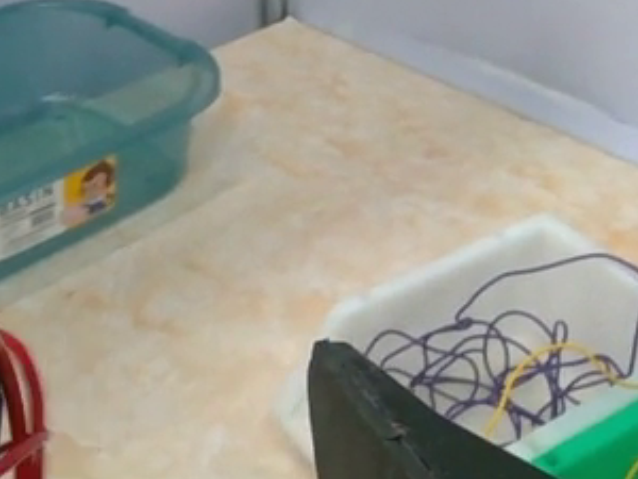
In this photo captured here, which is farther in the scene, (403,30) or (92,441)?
(403,30)

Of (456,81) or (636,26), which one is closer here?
(636,26)

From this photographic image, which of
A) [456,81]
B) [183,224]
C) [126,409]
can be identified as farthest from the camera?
[456,81]

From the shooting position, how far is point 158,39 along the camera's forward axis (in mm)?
703

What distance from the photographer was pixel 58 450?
0.481 m

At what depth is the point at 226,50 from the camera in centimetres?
86.5

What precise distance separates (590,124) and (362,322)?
0.365 metres

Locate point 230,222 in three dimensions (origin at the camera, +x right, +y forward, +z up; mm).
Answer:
(-64, 647, 12)

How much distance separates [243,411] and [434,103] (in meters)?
0.372

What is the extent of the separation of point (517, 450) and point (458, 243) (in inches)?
10.01

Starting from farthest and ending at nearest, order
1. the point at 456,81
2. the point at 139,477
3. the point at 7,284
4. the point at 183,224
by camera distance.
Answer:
the point at 456,81 → the point at 183,224 → the point at 7,284 → the point at 139,477

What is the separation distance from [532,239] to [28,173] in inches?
11.71

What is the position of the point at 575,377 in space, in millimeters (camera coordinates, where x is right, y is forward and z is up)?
(126, 486, -70)

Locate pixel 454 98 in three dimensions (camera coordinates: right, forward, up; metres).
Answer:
(0.109, 0.789, 0.117)

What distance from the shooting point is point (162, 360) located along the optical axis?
1.764 feet

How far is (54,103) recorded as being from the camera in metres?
0.760

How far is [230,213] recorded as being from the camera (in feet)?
2.152

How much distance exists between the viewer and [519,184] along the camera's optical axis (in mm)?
689

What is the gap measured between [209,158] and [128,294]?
16.8 centimetres

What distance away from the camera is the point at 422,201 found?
2.203ft

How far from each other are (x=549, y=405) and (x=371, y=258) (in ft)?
0.566

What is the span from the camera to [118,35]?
0.736 metres

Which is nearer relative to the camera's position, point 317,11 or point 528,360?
point 528,360
